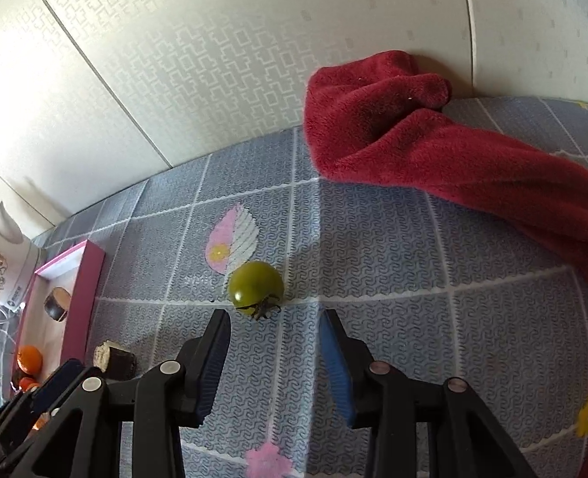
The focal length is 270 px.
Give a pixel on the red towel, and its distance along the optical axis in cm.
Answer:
(433,157), 14.4 cm

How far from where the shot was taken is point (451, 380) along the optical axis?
6.8cm

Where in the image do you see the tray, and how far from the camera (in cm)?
(86, 289), 22.4 cm

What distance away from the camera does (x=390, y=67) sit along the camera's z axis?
0.569 feet

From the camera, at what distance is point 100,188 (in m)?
0.35

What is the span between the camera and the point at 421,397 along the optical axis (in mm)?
66

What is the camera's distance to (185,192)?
0.27 m

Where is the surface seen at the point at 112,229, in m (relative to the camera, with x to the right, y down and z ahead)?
(-0.232, -0.014, 0.290)

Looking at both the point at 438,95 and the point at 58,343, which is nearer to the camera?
the point at 438,95

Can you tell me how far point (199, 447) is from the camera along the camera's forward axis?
0.13 m

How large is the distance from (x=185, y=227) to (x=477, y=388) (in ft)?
0.85

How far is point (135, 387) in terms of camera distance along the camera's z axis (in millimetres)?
63

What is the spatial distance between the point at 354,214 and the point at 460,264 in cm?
8.2

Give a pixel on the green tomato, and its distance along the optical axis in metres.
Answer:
(256,283), 0.149 metres

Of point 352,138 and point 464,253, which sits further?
point 352,138

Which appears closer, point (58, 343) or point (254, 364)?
point (254, 364)

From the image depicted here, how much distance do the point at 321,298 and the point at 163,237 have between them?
171 millimetres

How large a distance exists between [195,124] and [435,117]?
0.813 feet

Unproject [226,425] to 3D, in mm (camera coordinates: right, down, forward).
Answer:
(-39, 114, 132)

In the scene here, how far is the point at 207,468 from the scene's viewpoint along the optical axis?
0.12 m
